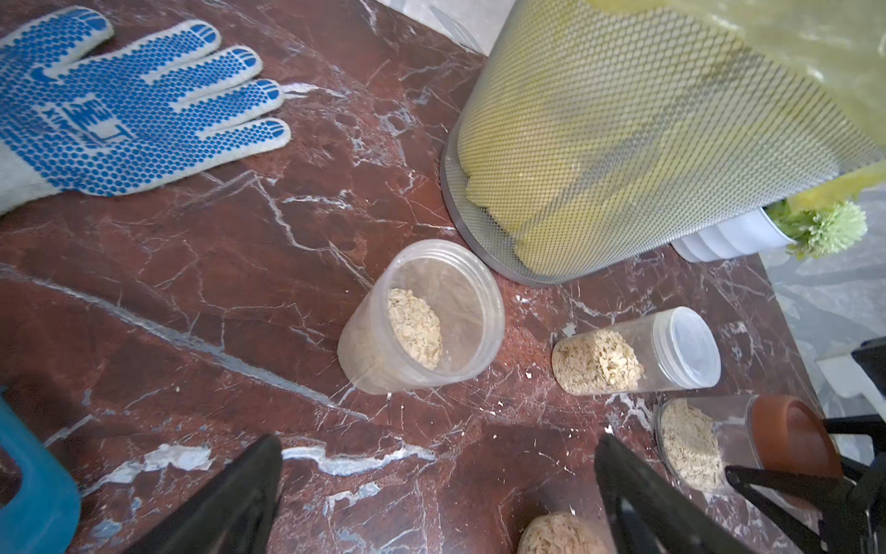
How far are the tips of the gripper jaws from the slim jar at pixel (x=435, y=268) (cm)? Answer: The separation between the fingertips and the slim jar at pixel (x=435, y=268) measures 8.3 cm.
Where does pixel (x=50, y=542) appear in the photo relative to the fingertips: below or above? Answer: Pixel (x=50, y=542) appears below the fingertips in the photo.
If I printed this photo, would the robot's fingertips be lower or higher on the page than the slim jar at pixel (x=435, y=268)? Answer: The robot's fingertips are lower in the photo.
